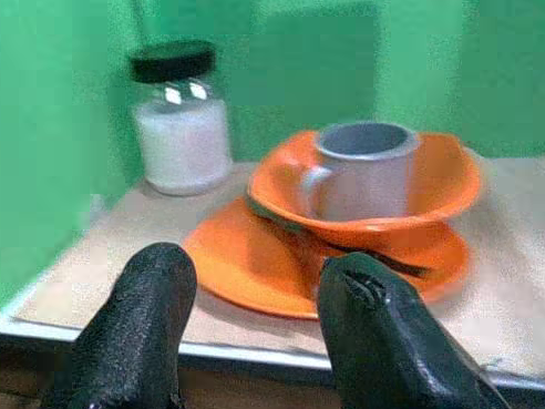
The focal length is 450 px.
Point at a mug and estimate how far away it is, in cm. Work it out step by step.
Position in the image: (360, 179)
Edges: (318, 164), (409, 181)
Span in pixels = √((409 - 318)² + (181 - 164)²) = 93 px
Physical span ≈ 7.6 cm
Depth = focal length × physical span / span in pixels = 450 × 7.6 / 93 = 36.8 cm
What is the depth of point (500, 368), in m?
0.271
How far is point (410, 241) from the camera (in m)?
0.374
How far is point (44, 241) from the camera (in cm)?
42.4
